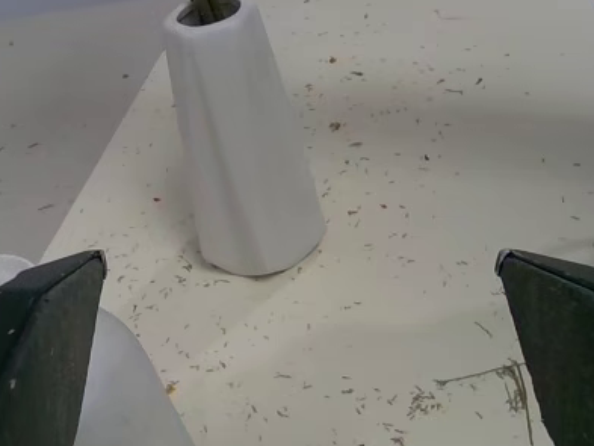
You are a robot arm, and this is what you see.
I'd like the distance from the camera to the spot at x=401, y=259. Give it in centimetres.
32.5
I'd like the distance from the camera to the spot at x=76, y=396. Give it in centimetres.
8.6
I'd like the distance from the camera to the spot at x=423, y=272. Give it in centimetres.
31.5
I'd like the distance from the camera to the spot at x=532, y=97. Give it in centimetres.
42.0
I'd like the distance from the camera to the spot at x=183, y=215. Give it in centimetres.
38.3
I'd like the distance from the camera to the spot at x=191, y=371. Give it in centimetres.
28.7
